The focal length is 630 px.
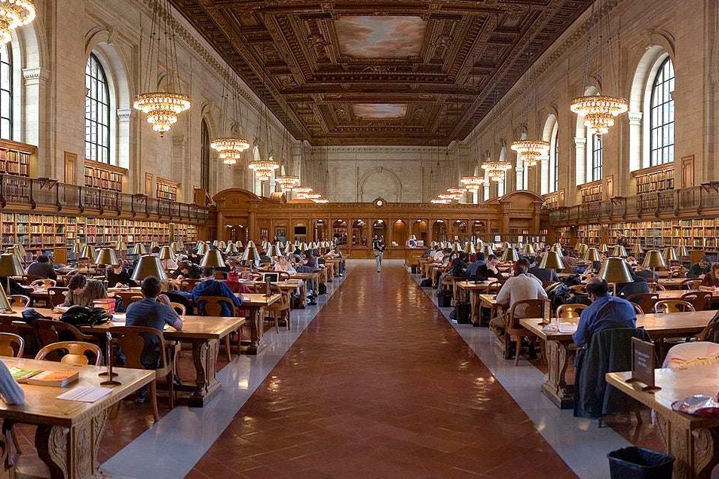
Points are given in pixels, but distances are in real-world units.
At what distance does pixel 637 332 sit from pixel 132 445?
13.0 feet

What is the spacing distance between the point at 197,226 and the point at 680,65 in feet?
64.8

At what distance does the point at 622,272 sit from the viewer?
21.0 feet

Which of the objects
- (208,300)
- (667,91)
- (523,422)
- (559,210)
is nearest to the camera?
(523,422)

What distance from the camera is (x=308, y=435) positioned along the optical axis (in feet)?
16.6

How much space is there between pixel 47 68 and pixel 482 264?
11.9 meters

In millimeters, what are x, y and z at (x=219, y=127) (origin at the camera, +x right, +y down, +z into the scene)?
(-6347, -5144, 28956)

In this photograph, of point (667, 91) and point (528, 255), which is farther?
point (667, 91)

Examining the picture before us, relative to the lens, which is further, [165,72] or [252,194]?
[252,194]

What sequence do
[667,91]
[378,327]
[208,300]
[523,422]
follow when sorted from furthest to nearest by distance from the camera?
[667,91] > [378,327] > [208,300] > [523,422]

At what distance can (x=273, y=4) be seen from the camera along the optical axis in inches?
755

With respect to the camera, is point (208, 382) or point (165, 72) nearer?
point (208, 382)

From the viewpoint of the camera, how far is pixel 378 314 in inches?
487

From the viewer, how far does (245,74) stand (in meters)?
29.4

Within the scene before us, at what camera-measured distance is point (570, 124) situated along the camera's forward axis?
24564 millimetres

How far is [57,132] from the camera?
16.4m

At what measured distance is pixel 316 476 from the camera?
4195 millimetres

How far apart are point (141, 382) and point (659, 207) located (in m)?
16.4

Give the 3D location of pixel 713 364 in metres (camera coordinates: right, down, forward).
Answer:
(2.43, 0.85, 4.19)

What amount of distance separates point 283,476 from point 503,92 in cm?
3001

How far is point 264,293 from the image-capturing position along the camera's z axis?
10.0m

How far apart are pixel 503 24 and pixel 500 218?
38.0ft

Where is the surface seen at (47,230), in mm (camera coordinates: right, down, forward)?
(-7775, -258, 16249)
